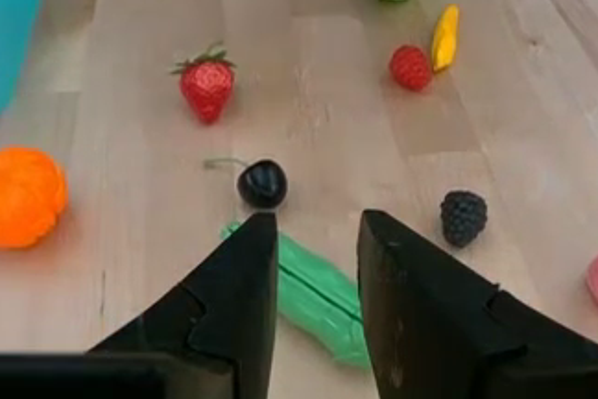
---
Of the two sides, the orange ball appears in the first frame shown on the left.
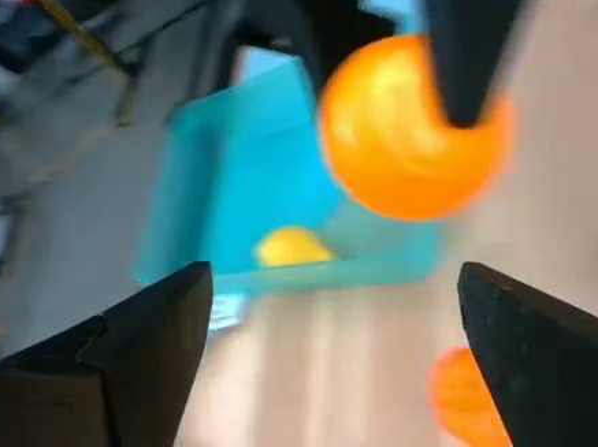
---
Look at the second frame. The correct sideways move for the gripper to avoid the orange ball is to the left.
